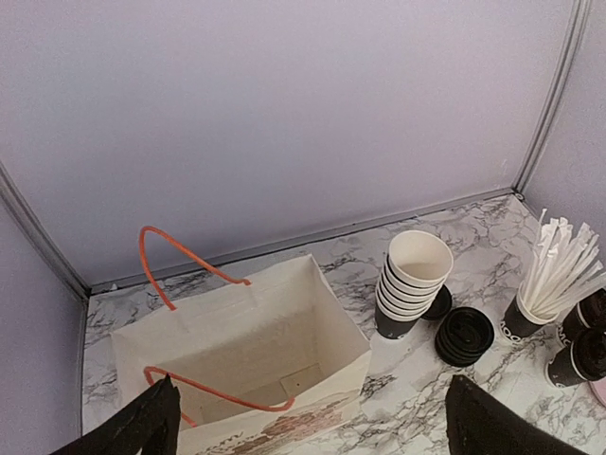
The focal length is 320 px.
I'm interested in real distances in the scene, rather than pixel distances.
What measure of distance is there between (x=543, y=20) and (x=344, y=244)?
688 millimetres

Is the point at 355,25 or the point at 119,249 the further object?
the point at 119,249

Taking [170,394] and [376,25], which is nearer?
[170,394]

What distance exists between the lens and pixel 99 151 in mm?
433

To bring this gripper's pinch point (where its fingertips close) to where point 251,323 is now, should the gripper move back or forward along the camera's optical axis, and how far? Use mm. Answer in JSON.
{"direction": "forward", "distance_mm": 239}

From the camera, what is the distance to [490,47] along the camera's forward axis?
0.489 meters

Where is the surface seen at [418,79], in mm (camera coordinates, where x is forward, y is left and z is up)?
(510, -197, 279)

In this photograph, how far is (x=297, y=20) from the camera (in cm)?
39.4

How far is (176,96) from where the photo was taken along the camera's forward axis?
421mm

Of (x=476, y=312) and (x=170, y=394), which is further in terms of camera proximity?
(x=476, y=312)

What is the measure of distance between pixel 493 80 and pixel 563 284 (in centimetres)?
43.3

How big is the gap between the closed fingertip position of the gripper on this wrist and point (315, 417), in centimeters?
27.0

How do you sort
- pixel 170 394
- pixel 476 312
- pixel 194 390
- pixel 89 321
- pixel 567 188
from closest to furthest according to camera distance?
pixel 170 394, pixel 194 390, pixel 476 312, pixel 89 321, pixel 567 188

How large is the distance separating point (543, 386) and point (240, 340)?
527 millimetres

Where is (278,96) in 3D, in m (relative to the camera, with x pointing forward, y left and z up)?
(0.472, 0.048, 0.217)

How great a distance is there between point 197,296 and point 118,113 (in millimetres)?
333

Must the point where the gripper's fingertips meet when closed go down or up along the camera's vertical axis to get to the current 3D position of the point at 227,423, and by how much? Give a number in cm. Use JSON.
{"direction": "down", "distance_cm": 9.3}

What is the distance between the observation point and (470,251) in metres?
0.642

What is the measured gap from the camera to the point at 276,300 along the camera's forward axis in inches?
12.74

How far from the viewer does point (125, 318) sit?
0.546m

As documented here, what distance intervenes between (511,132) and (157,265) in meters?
0.896

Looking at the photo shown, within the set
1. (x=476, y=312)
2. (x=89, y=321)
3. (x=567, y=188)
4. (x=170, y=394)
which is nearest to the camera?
(x=170, y=394)

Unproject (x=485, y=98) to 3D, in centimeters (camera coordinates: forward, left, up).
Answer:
(57.3, -37.8, 29.1)

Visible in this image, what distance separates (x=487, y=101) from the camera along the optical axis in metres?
0.582

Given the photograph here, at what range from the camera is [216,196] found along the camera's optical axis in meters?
0.566

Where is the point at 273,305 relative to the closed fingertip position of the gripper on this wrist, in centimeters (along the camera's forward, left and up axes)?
(23.4, 3.8, -2.2)

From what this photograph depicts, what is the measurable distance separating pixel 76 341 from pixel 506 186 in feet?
3.859
